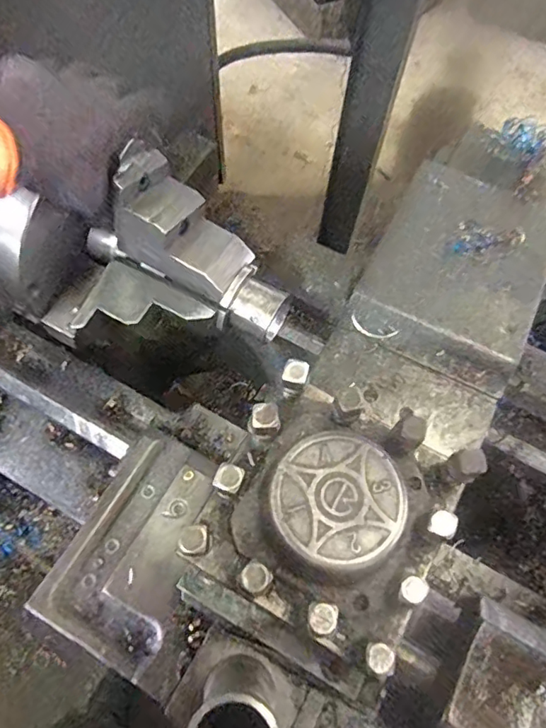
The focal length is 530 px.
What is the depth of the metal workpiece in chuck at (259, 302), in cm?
48.5
